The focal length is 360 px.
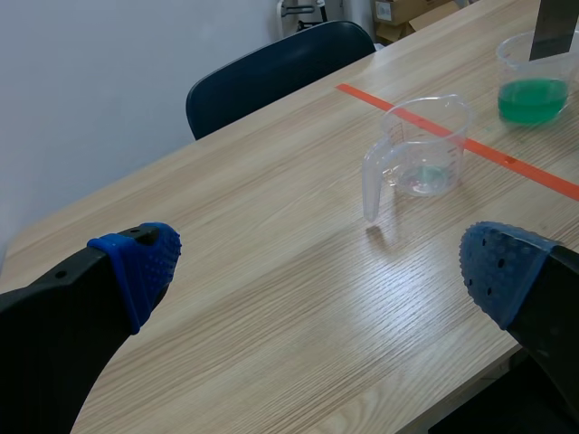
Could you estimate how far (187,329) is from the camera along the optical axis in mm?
373

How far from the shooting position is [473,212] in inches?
14.87

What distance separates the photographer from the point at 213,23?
138.9 centimetres

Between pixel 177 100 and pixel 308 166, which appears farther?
pixel 177 100

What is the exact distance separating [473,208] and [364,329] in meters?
0.184

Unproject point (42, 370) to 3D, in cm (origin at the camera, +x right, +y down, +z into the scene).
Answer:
(-4.5, 2.7, 6.4)

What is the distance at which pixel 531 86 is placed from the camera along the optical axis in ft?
1.377

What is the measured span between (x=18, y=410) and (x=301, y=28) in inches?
94.75

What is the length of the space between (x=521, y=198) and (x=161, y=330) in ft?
1.342

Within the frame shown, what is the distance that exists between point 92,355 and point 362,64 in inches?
30.09

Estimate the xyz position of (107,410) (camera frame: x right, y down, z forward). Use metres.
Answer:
(-0.174, 0.175, 0.331)

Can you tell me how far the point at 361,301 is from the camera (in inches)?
13.39

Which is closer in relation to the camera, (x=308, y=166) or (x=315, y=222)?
(x=315, y=222)

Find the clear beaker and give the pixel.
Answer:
(423, 154)

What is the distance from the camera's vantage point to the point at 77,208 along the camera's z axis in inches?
24.63

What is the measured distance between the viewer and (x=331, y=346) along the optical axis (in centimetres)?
31.6

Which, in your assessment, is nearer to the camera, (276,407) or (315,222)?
(276,407)

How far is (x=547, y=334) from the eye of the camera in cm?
8.2
